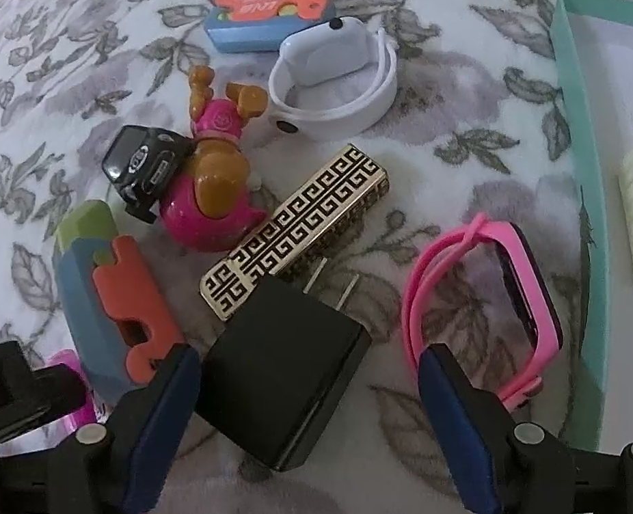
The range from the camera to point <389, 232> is 15.7cm.
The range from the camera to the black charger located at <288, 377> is 11.8cm.
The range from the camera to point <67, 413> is 12.4cm.
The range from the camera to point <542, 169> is 15.1cm.
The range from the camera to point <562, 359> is 12.6cm.
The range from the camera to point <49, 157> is 22.1cm.
